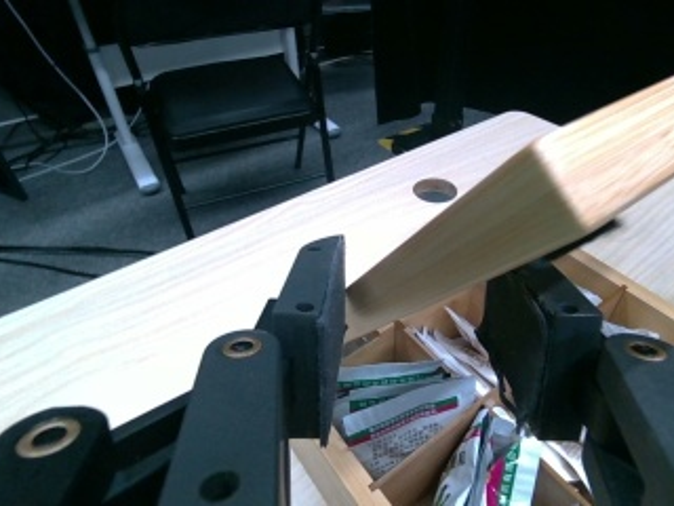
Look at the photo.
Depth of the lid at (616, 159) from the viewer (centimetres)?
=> ~5.3 centimetres.
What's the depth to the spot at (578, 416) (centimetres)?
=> ~7.4 centimetres.
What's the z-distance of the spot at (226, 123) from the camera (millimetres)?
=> ~1170 millimetres.
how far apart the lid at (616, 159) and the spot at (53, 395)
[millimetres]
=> ~389 millimetres.
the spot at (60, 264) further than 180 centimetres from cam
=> No.
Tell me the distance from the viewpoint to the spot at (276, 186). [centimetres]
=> ~164.0 centimetres.
